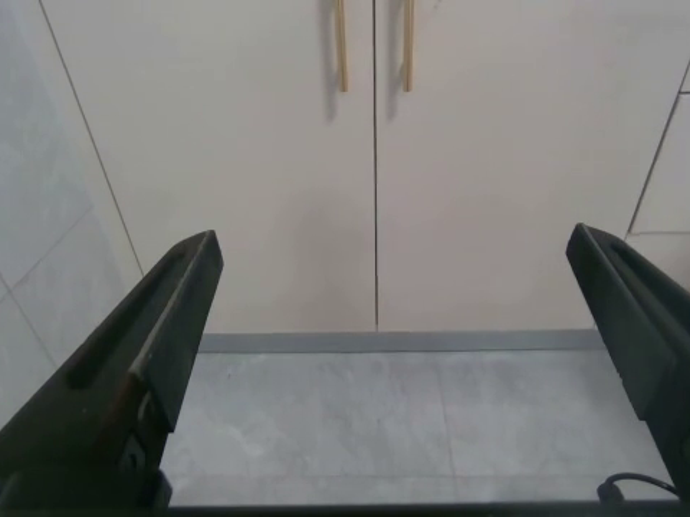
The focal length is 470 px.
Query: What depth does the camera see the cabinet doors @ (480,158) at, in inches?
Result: Approximately 24.8 inches.
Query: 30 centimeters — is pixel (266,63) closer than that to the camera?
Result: No.
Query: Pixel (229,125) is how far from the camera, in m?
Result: Around 0.618 meters.
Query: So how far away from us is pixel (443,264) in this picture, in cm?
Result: It's roughly 74.4 centimeters from the lens.
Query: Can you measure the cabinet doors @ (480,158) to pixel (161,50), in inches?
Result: My estimate is 16.8 inches.
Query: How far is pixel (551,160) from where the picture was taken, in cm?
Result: It's 62.5 centimeters away.
